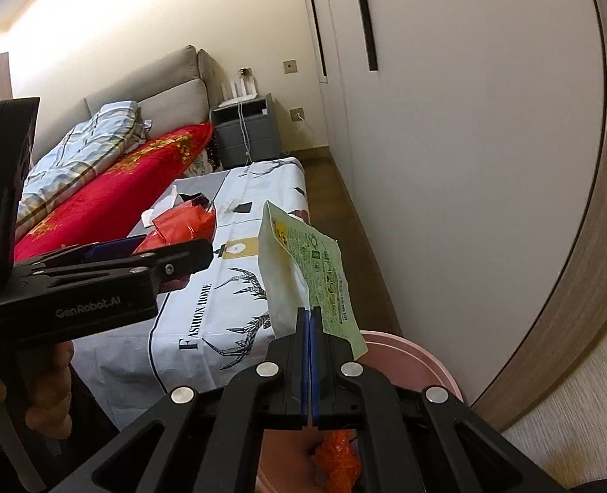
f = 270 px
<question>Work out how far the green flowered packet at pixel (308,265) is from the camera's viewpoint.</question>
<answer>14.3 centimetres</answer>
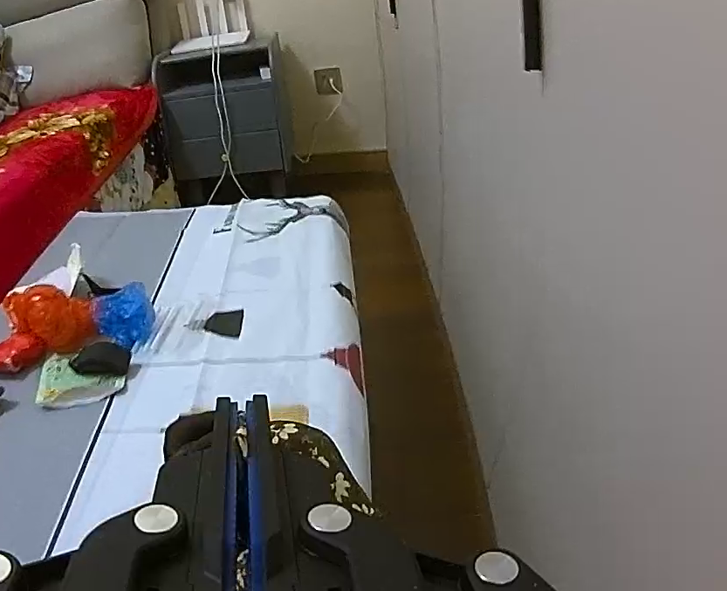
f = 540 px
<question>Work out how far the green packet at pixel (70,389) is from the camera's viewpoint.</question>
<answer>48.1 centimetres</answer>
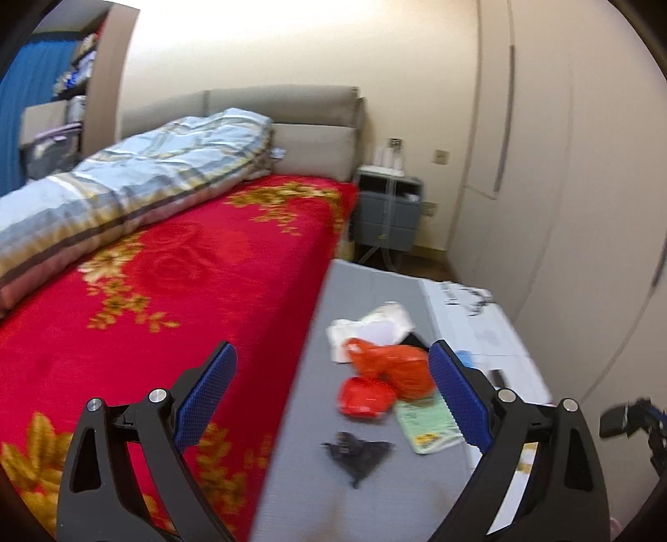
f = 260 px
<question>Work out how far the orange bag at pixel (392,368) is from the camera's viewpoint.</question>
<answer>31.3 centimetres</answer>
